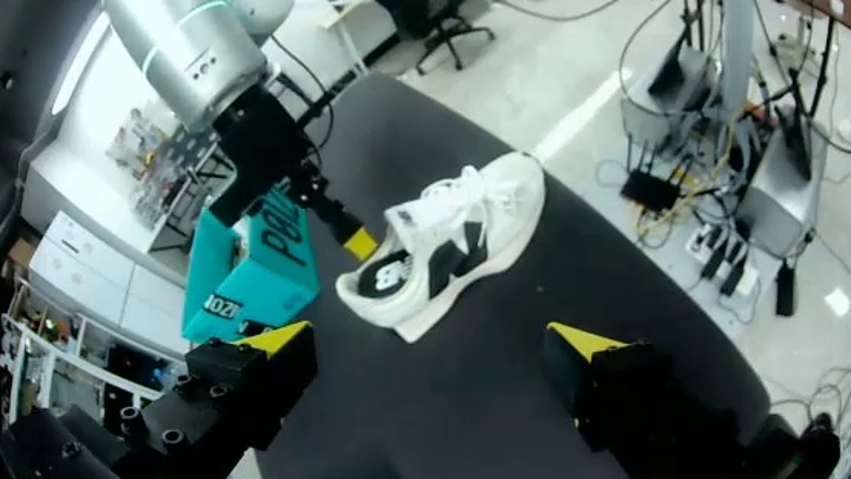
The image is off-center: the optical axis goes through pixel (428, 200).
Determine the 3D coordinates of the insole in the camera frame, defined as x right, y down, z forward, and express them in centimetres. [-5.2, 8.2, 37.7]
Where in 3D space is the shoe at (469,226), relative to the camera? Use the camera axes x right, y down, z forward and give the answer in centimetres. [4.3, 2.5, 36.6]
